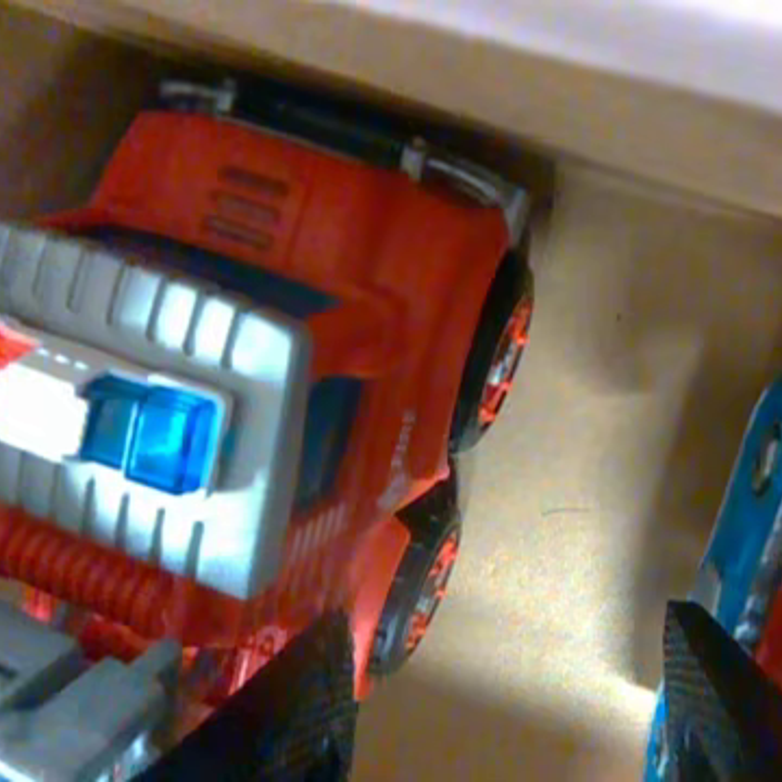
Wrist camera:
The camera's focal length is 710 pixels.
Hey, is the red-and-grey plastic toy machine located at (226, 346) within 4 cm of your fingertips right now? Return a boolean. False
